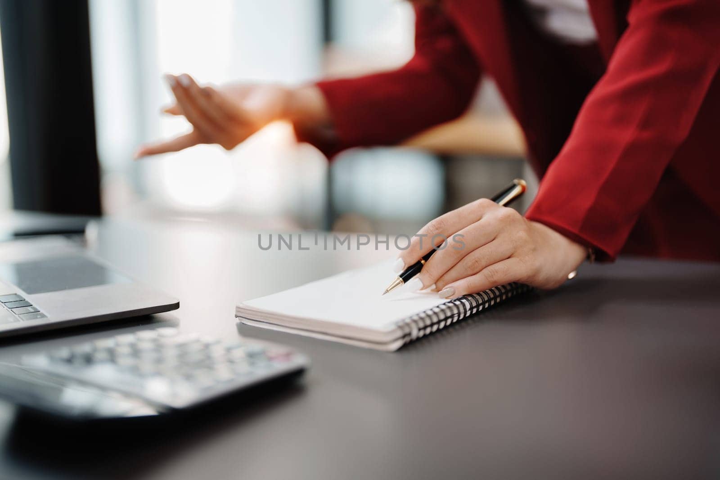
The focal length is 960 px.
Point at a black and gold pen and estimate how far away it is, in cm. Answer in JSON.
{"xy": [497, 199], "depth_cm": 75.2}
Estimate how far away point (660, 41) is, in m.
0.77
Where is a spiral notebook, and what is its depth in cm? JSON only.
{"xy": [365, 309], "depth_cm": 62.0}
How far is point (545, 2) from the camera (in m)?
1.05
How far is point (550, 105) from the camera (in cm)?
109.2
